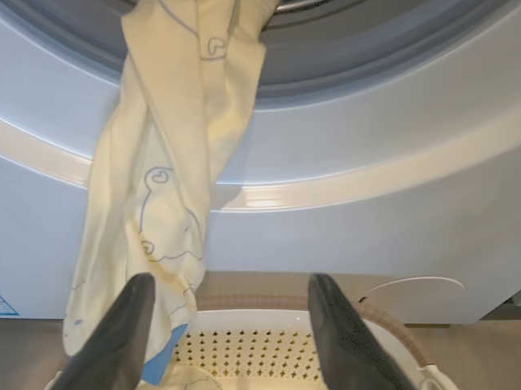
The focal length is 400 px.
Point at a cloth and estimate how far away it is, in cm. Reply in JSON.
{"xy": [176, 126], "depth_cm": 20.2}
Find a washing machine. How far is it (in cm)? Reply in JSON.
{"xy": [499, 79], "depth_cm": 21.8}
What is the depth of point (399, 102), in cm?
23.2
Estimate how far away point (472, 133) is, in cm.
24.2
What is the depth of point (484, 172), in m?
0.252
